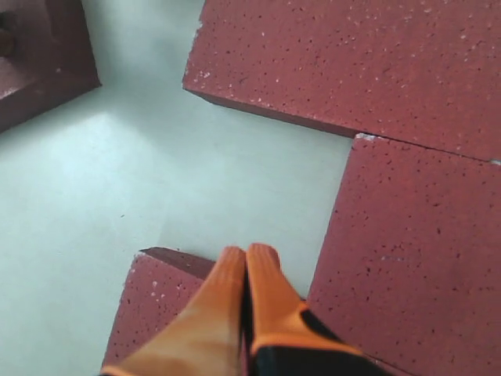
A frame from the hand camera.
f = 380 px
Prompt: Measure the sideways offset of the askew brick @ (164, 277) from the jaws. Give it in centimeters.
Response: left 5.5

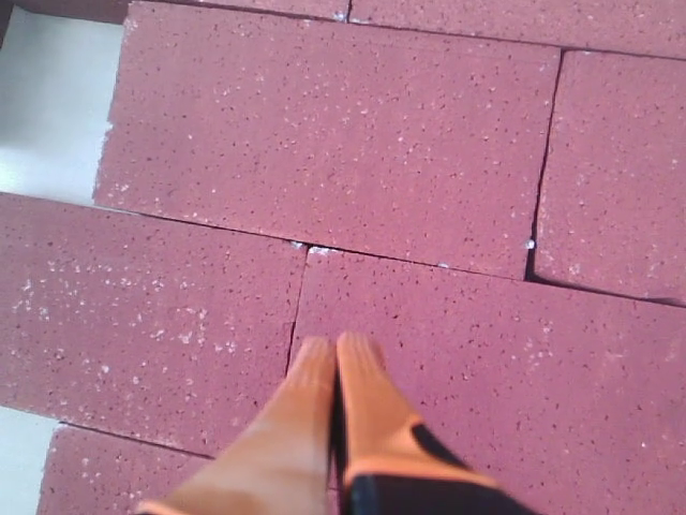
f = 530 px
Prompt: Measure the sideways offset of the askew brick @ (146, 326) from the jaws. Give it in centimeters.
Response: left 10.5

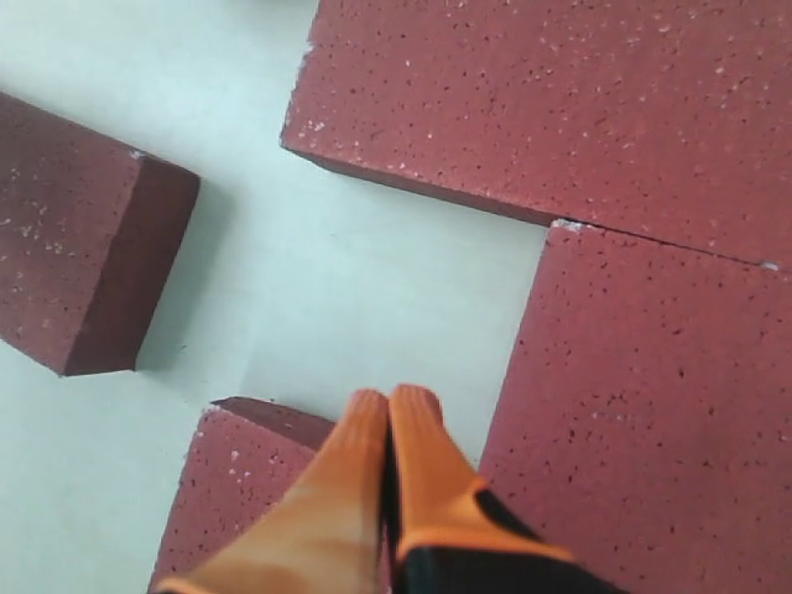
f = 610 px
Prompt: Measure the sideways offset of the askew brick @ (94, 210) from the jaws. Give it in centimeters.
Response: left 14.6

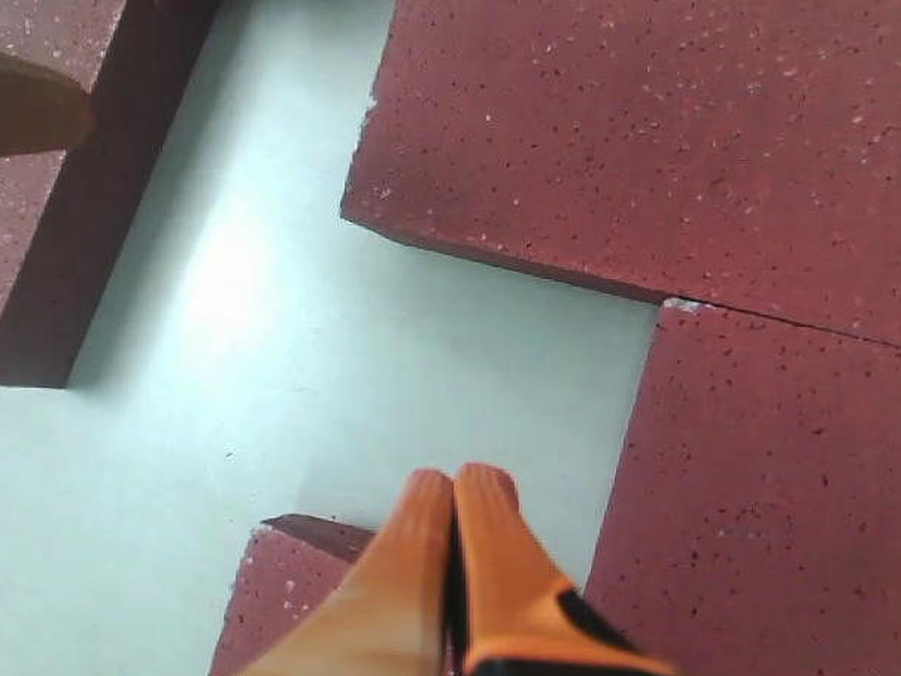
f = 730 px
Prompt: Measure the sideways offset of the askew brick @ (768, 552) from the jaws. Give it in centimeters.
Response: right 8.9

